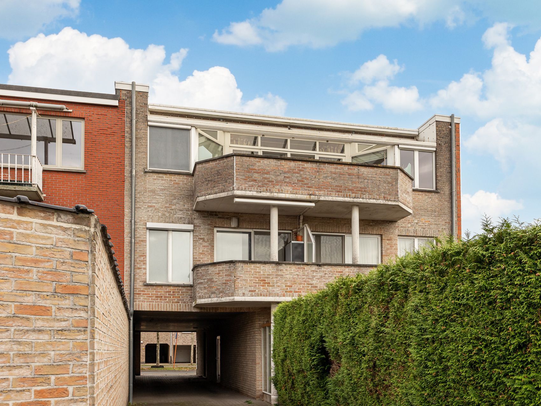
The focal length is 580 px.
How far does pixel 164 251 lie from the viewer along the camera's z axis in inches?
729

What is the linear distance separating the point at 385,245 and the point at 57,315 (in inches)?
672

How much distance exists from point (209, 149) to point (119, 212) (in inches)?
142

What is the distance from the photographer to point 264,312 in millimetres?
18547

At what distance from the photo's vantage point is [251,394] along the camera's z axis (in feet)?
62.8

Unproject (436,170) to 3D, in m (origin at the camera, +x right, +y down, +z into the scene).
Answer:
(6.07, -1.18, 21.35)

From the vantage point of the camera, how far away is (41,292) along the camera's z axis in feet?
13.8

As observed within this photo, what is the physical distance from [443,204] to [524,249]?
643 inches

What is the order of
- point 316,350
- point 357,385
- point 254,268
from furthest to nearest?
point 254,268, point 316,350, point 357,385

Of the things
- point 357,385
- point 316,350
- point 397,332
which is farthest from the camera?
point 316,350

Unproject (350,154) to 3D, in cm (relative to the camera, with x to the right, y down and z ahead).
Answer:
(292, -175, 2127)

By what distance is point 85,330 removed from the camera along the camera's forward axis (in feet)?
14.5

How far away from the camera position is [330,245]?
20.0 m

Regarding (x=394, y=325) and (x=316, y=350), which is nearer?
(x=394, y=325)

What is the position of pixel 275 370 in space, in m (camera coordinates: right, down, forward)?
(0.13, 4.43, 15.46)

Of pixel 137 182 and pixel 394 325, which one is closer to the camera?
pixel 394 325

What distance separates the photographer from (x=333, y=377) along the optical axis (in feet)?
34.7

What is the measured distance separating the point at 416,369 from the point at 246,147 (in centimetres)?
1396

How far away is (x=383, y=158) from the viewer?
21.0m

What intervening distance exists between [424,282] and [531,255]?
2.04m

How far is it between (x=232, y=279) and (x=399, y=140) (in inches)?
332

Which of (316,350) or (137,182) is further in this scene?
(137,182)

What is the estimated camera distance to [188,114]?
19.7 meters
